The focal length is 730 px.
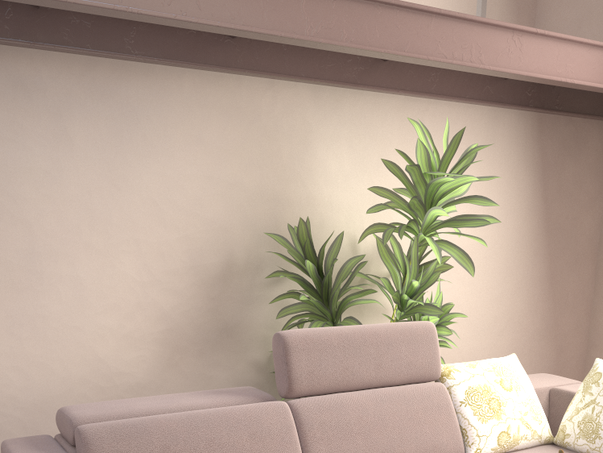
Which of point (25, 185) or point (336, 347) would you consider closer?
point (336, 347)

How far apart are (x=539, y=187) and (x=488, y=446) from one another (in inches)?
86.9

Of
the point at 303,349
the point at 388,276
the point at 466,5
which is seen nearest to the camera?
the point at 303,349

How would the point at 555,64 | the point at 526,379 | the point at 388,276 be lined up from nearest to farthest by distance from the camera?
the point at 526,379, the point at 555,64, the point at 388,276

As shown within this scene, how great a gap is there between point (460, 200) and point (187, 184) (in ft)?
4.14

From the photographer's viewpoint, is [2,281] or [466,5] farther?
[466,5]

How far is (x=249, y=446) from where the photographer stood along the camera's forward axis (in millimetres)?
2508

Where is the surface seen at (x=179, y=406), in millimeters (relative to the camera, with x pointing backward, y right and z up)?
(-2575, -442, -644)

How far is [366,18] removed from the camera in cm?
317

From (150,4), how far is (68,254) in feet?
3.71

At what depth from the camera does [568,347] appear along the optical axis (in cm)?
498

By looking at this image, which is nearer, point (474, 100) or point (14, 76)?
point (14, 76)

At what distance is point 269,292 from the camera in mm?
3761

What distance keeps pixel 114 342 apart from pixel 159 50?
130 cm

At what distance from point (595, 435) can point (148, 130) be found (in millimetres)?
2364

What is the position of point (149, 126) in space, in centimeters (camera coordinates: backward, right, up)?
(-343, -68, 43)

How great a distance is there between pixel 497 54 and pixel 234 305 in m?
1.66

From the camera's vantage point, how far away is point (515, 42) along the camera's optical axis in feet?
11.8

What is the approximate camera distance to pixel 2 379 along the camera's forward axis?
3.08 metres

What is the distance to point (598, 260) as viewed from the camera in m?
5.06

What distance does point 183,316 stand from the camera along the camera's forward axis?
351 centimetres

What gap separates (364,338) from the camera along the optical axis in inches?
116

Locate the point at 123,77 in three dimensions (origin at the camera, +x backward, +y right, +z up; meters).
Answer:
(-3.38, -0.78, 0.63)
